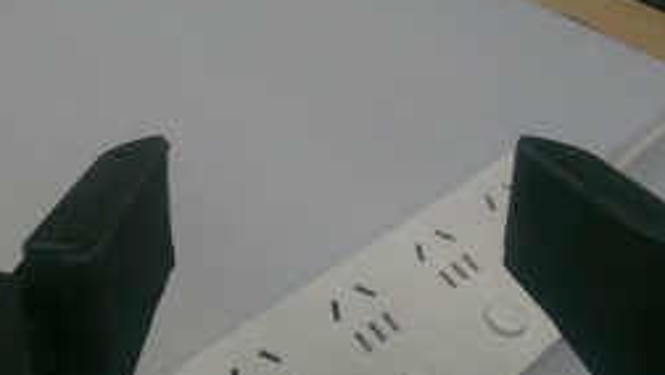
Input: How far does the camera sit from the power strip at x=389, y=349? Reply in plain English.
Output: About 19.9 centimetres from the camera.
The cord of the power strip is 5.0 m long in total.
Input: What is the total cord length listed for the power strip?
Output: The power strip's cord is listed as 5.0 m long.
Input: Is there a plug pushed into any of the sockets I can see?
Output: No, none is visible.
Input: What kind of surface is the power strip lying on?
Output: It is lying on a plain, smooth, pale grey surface.
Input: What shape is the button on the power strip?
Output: The button is round.
